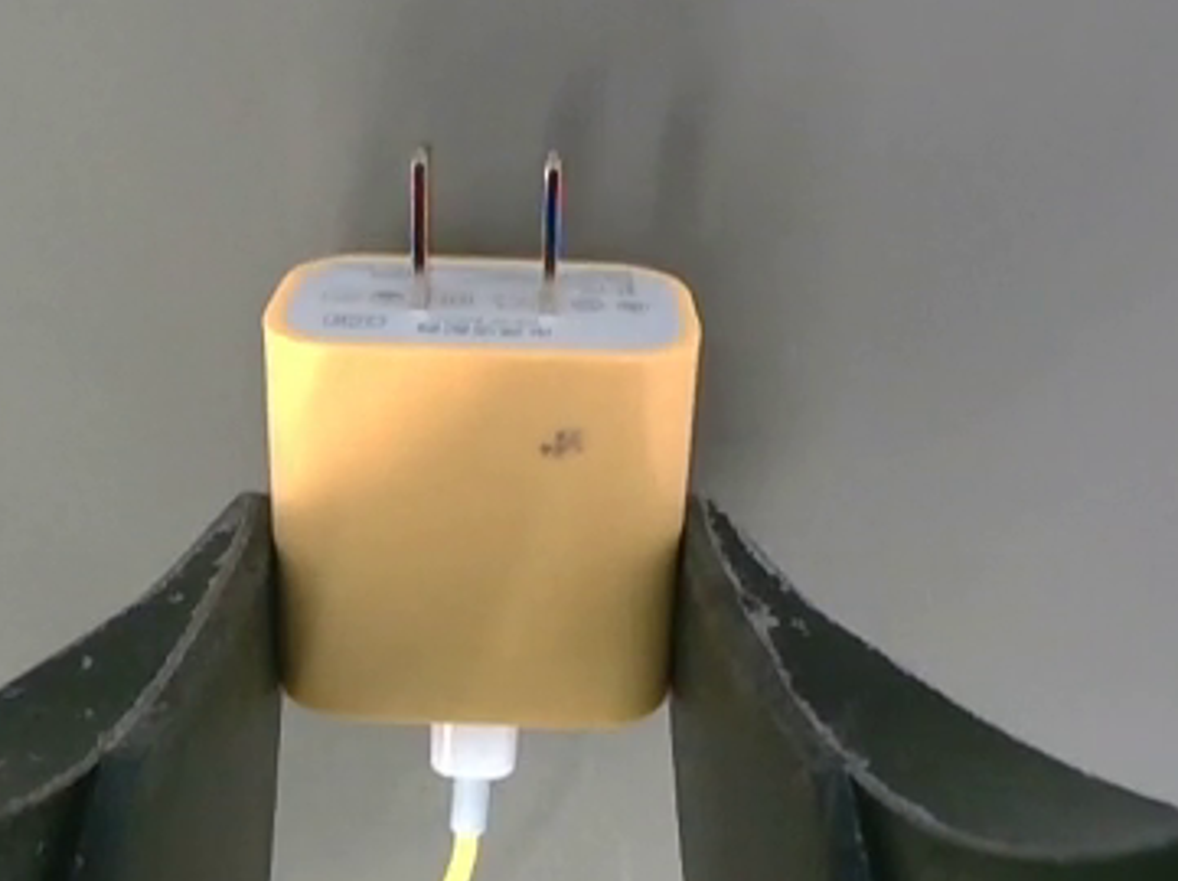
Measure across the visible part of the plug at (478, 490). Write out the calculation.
Actual size ≈ 4.7 cm
Opposite edges: (473, 721), (484, 258)
Apparent size = sqrt((484 - 473)^2 + (721 - 258)^2) = 463 px
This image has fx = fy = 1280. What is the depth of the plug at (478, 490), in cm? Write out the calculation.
Distance = focal length * actual size / apparent size = 1280 * 4.7 / 463 = 13.0 cm
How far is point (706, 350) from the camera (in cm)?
15.5
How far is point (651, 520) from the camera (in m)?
0.122
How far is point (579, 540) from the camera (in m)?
0.122
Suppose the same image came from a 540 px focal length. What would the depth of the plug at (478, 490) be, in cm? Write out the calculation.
Distance = focal length * actual size / apparent size = 540 * 4.7 / 463 = 5.5 cm
